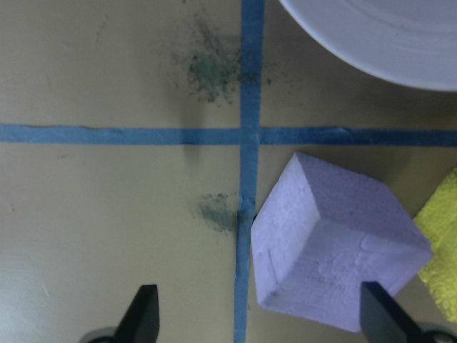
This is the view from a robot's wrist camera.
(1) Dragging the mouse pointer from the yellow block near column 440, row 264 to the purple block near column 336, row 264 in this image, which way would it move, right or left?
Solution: left
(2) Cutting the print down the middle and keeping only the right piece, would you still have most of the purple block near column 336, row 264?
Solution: yes
